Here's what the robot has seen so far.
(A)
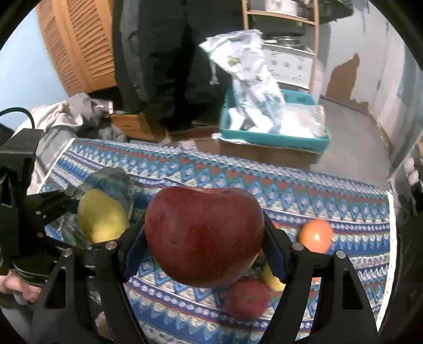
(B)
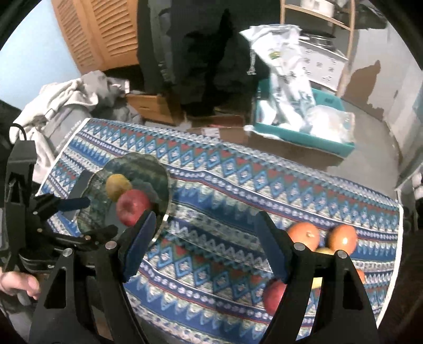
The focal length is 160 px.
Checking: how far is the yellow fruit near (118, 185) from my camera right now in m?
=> 0.292 metres.
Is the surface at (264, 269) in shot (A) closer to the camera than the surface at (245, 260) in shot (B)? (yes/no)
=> Yes.
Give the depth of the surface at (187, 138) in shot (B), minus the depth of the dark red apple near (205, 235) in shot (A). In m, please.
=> 0.309 metres.
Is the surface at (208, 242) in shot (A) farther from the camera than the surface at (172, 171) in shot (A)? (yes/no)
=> No.
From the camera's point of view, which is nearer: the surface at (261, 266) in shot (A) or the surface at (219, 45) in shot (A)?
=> The surface at (261, 266) in shot (A).
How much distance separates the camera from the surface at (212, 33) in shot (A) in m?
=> 0.382 metres.
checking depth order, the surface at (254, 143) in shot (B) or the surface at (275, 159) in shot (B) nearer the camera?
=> The surface at (275, 159) in shot (B).
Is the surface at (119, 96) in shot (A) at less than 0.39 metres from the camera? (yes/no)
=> No.
